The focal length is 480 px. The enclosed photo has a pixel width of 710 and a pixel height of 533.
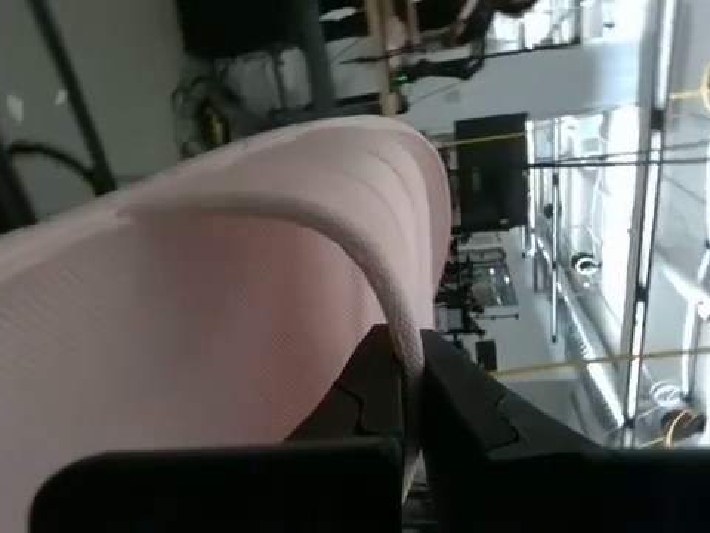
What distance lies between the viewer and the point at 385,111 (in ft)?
7.396

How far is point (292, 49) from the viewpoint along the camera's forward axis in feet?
8.149

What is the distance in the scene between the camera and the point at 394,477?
3.6 centimetres

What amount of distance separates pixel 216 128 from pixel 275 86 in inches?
19.14

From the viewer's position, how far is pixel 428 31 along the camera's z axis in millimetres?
2610

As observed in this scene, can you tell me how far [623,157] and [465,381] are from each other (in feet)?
13.880

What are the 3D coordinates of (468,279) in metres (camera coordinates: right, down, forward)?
(1.011, 0.113, 4.238)

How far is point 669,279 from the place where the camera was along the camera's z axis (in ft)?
10.987

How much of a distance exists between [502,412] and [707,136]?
419.8 cm

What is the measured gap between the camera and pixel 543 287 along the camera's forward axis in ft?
13.410

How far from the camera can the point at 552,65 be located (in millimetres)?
3610

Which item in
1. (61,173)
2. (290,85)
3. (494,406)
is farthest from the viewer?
(290,85)

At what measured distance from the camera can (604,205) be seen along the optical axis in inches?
151.95

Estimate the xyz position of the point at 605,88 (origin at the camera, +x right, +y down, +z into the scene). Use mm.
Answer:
(1920, -1364, 3588)

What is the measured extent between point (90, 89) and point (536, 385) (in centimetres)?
390.0

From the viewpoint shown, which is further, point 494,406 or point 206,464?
point 494,406

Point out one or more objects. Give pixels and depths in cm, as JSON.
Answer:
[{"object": "pink slide", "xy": [403, 320], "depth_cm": 8.7}]

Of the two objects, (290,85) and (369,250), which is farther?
(290,85)
